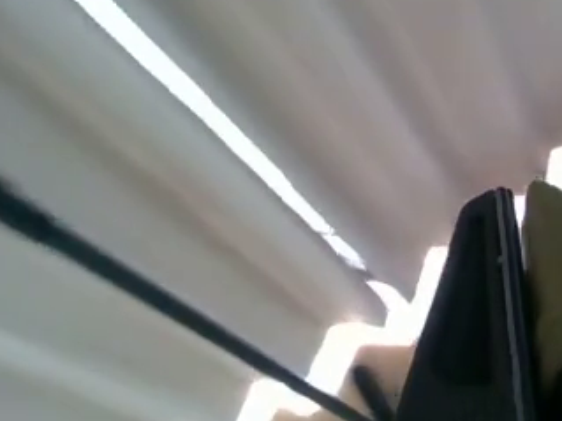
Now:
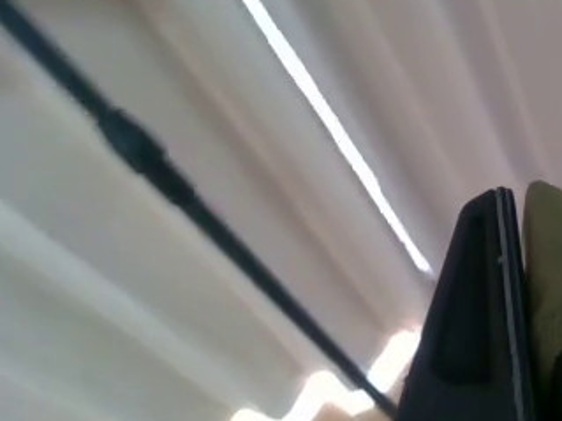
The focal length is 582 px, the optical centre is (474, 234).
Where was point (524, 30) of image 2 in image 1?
[410, 0]
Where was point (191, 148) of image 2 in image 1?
[66, 173]
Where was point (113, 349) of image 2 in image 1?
[28, 397]
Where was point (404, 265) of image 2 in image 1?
[325, 255]
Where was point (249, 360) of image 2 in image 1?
[183, 381]
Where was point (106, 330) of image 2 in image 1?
[15, 378]
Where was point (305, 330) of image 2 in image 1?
[223, 348]
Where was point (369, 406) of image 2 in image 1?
[318, 404]
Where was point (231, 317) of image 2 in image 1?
[154, 342]
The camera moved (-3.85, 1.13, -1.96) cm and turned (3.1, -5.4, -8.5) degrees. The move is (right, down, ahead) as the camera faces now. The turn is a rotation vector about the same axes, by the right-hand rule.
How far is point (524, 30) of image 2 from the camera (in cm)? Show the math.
Match in image 1: (410, 0)
Lens distortion: small
Without the rotation = (410, 0) rotated by (-3.1, 5.4, 8.5) degrees = (498, 34)
Shift in x = 498 − 524 = -26 px
Pixels from centre = 498 − 474 = 24 px
Depth = (focal length × move right − pixels from centre × move ahead) / shift = (582 × (-3.85) − 24 × (-1.96)) / (-26) = (-2240.7 − (-47.04)) / (-26) = -2193.66 / (-26) = 84.4 cm
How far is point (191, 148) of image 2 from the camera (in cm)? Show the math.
Match in image 1: (66, 173)
Lens distortion: small
Without the rotation = (66, 173) rotated by (-3.1, 5.4, 8.5) degrees = (155, 155)
Shift in x = 155 − 191 = -36 px
Pixels from centre = 155 − 474 = -319 px
Depth = (focal length × move right − pixels from centre × move ahead) / shift = (582 × (-3.85) − (-319) × (-1.96)) / (-36) = (-2240.7 − 625.24) / (-36) = -2865.94 / (-36) = 79.6 cm
